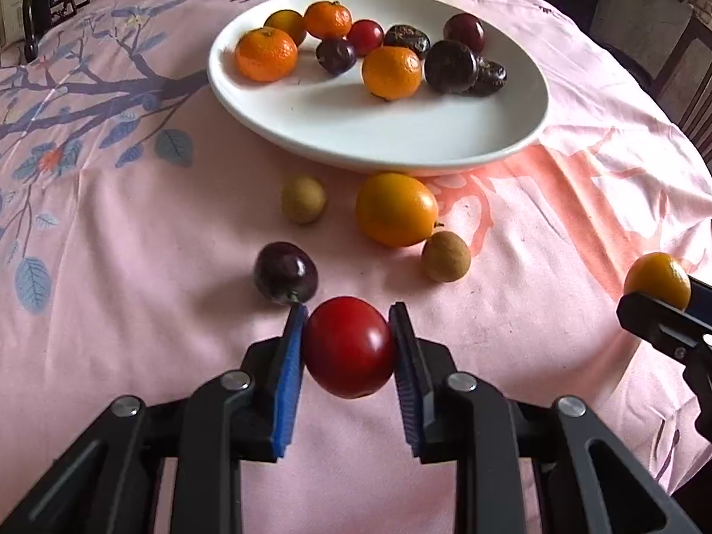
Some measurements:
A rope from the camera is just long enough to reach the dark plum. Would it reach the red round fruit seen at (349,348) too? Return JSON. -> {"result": "yes"}
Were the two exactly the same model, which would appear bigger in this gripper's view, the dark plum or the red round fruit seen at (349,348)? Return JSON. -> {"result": "the red round fruit"}
